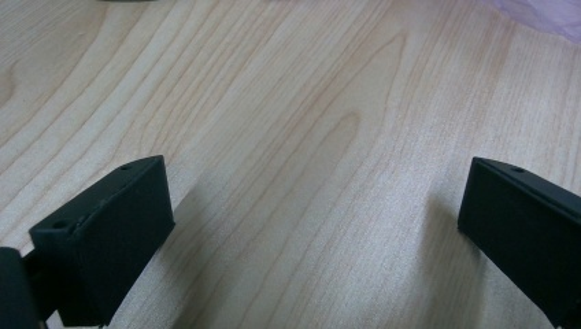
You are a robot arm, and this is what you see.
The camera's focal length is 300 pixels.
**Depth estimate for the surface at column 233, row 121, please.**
The camera is 112mm from the surface at column 233, row 121.

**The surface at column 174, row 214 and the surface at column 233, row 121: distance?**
Straight line: 39mm.

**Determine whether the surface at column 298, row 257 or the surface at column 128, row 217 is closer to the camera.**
The surface at column 128, row 217.

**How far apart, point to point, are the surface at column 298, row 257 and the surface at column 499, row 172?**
Estimated: 60mm.

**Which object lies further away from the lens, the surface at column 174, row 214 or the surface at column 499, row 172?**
The surface at column 174, row 214 is deeper.

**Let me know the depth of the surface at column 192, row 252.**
Maybe 93mm.

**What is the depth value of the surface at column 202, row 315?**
86mm.

